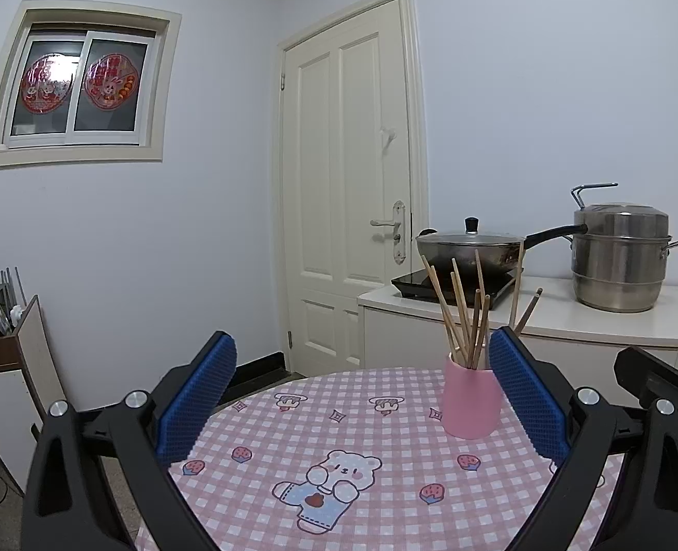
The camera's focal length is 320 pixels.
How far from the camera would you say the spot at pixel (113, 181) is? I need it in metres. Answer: 1.171 metres.
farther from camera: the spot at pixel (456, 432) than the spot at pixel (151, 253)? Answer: No.
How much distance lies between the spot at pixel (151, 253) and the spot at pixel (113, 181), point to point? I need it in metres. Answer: 0.402 metres.
